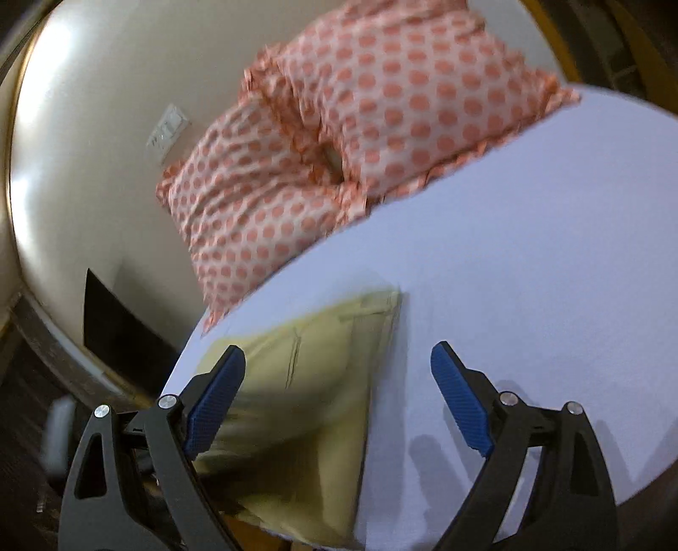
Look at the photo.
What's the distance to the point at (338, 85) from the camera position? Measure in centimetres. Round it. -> The depth is 34 cm.
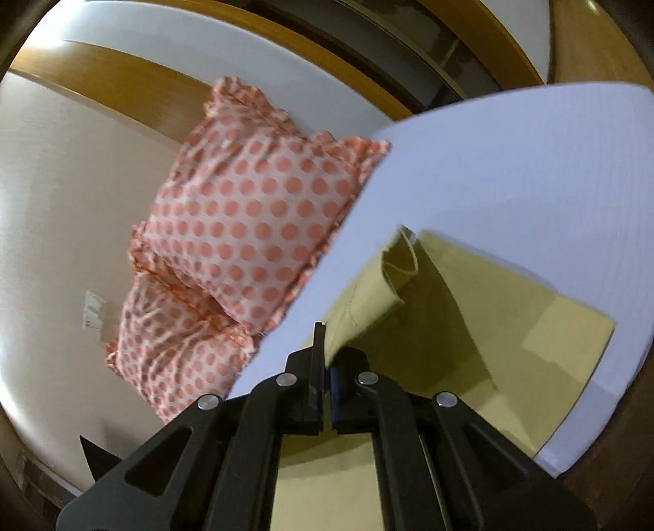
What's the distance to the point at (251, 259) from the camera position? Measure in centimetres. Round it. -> The depth is 41 cm.
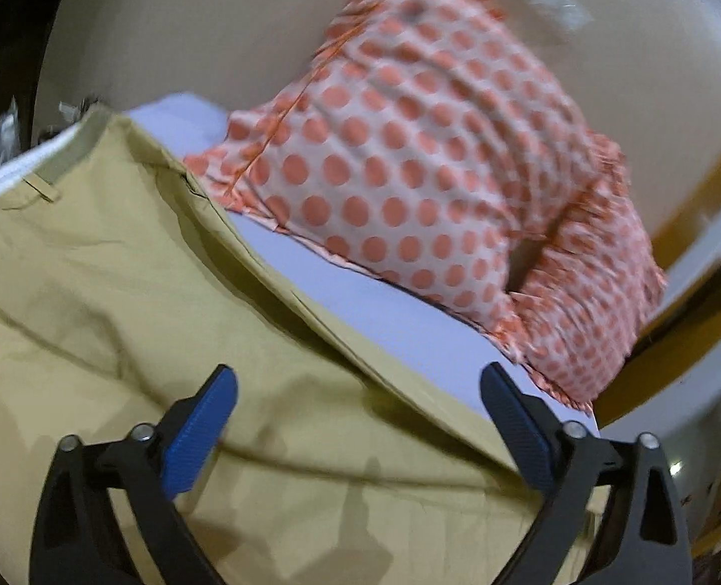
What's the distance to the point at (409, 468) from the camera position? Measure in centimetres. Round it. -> The depth is 19 cm.
